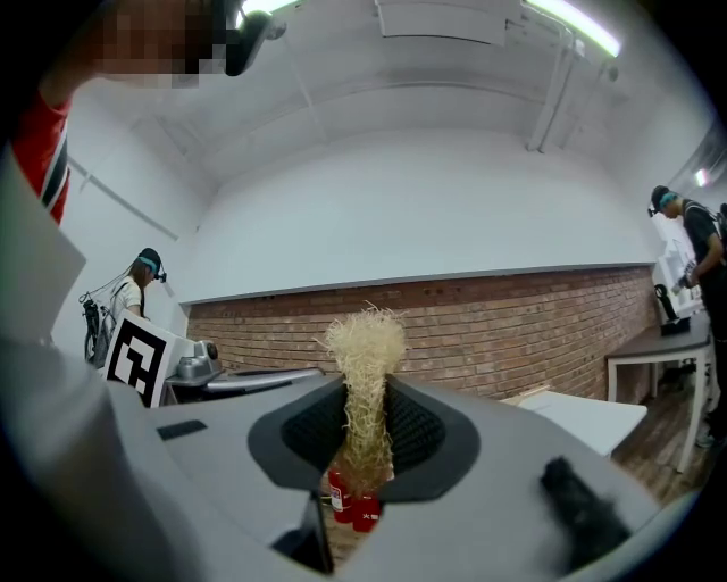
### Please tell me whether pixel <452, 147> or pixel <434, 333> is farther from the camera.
pixel <452, 147>

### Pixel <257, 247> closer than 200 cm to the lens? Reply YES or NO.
YES

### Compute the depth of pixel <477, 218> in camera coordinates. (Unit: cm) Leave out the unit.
94.6

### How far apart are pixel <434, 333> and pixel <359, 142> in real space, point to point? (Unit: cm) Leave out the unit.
190.1

